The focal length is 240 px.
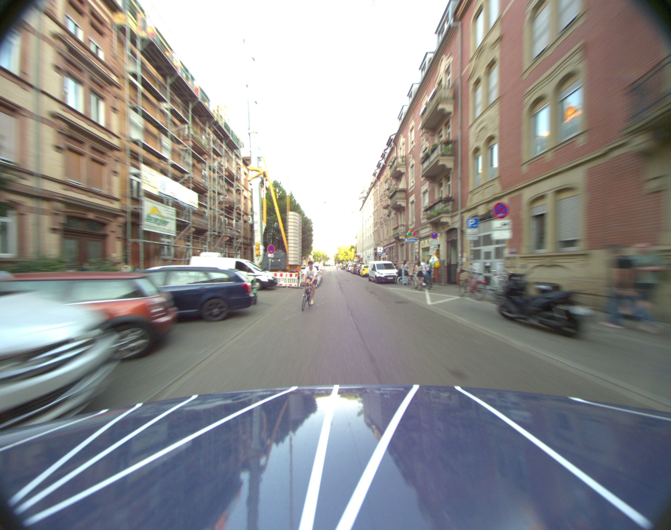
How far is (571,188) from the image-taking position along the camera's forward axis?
738cm

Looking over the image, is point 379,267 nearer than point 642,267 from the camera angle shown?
No

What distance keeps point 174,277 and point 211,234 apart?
20.4 metres

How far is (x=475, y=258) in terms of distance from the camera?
43.4 feet

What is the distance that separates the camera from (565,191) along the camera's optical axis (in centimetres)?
760

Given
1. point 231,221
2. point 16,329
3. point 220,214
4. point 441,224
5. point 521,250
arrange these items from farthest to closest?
point 231,221, point 220,214, point 441,224, point 521,250, point 16,329

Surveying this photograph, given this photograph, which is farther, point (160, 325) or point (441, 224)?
point (441, 224)

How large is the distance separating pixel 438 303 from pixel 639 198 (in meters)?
5.78

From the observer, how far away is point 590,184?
686 centimetres

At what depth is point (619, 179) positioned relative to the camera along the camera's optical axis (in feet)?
19.9

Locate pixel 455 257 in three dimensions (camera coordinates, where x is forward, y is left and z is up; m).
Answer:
(15.95, -8.02, 0.68)

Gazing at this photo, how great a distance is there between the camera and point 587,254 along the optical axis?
6.94 meters

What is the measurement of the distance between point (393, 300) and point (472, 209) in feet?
21.9

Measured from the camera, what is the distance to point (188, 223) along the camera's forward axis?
62.1 ft

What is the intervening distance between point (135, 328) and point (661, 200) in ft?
35.7

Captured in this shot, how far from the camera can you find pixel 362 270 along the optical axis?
28.0 m

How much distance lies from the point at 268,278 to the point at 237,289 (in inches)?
302

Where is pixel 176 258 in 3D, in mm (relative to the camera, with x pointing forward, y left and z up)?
(18873, 12798, 730)

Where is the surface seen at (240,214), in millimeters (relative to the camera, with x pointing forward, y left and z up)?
(31444, 12905, 7068)

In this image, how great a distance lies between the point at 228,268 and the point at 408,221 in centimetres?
1705

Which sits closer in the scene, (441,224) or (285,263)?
(441,224)

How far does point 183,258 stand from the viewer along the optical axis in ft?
64.6

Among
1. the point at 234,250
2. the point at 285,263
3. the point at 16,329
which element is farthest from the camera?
the point at 234,250
